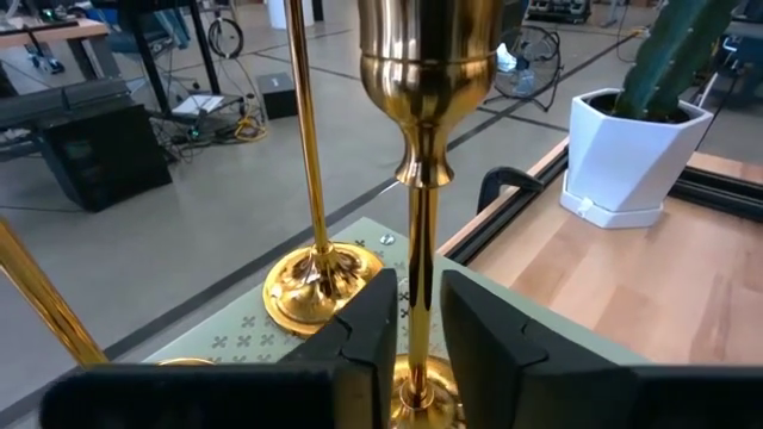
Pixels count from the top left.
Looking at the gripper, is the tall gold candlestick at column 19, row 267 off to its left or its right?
left
